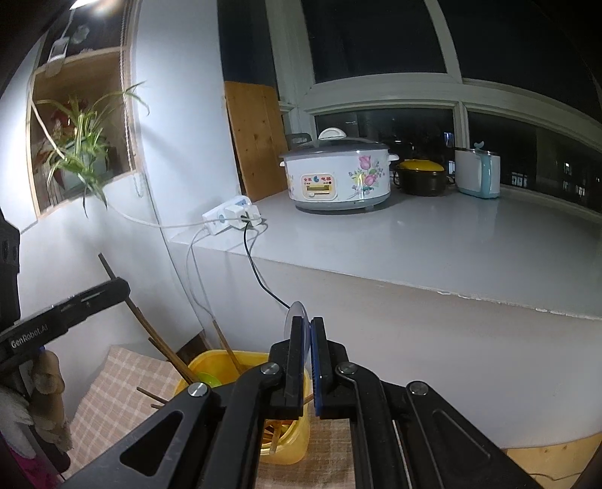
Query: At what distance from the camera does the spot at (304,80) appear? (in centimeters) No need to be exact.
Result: Somewhere near 82 cm.
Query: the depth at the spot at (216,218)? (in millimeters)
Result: Its depth is about 491 mm.
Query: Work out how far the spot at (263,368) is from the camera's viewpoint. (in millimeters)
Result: It's roughly 77 mm from the lens.
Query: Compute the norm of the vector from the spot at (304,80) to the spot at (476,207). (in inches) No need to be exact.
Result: Best guess: 35 in.
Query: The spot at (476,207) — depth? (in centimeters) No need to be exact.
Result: I'd say 47 cm.
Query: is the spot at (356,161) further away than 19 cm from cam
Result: Yep.
